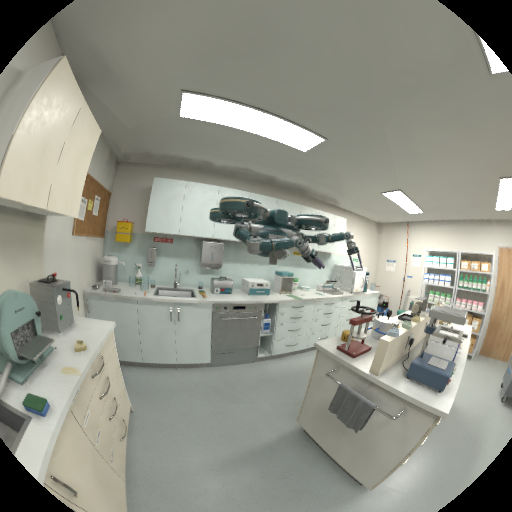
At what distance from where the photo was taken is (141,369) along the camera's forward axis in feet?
5.27

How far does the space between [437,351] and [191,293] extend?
99.36 inches

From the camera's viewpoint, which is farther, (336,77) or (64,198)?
(336,77)

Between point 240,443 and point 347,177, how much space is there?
2947 mm

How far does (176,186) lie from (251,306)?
1.63 metres

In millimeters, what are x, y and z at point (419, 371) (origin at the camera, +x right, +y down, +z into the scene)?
(777, 549, 535)

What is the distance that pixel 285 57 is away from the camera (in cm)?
59.5

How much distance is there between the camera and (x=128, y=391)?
1.20m

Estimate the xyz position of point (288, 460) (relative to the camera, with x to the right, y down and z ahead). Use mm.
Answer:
(233, 1464, 764)

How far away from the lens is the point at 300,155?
1.74 m

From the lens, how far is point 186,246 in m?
2.34

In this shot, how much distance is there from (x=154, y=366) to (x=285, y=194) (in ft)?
9.97

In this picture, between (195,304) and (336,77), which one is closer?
(336,77)

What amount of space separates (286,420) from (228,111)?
259.1cm

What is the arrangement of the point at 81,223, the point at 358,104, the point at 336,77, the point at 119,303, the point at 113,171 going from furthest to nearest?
1. the point at 113,171
2. the point at 119,303
3. the point at 81,223
4. the point at 358,104
5. the point at 336,77

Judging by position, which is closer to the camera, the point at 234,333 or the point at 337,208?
the point at 234,333

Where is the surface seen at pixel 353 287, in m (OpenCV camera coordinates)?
(1.656, 0.535, 2.892)

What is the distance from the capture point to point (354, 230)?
362.0cm

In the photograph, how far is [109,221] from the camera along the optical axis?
1898 mm

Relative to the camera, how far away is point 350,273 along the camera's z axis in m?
2.98

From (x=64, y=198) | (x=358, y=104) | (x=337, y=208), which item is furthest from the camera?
(x=337, y=208)

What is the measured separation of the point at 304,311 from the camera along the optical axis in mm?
2421

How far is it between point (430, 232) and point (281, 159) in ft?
11.61
